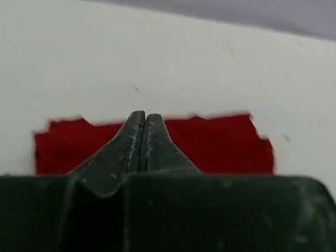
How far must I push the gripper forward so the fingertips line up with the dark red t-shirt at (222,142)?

That'd be 4.6 in.

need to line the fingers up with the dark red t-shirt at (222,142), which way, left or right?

Should be right.

